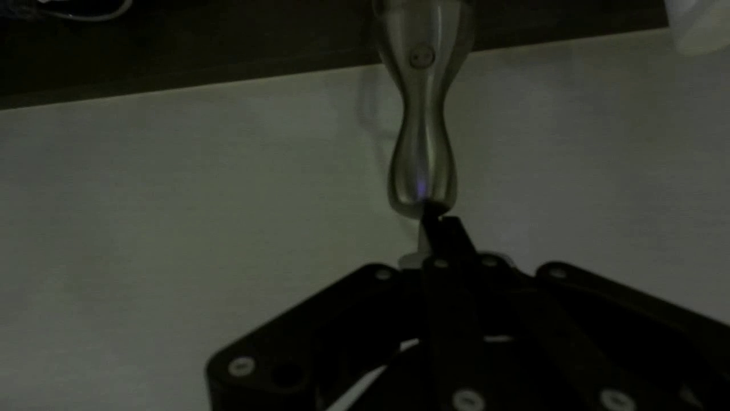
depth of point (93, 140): 14.8 inches
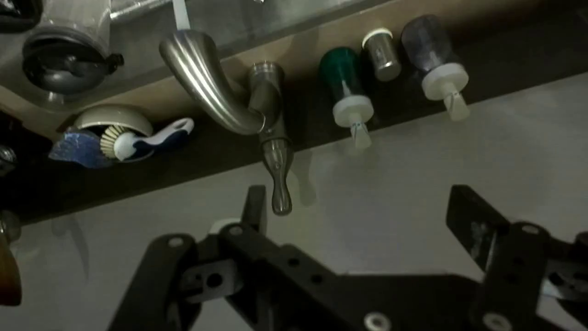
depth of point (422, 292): 3.5 inches
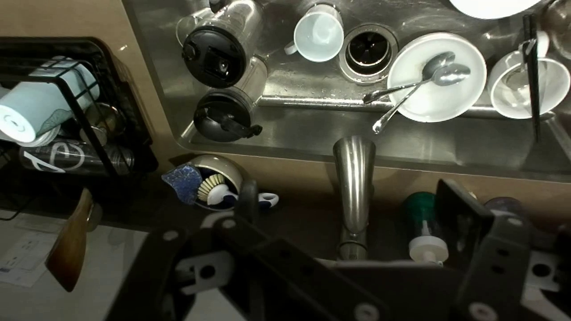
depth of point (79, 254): 20.2 inches
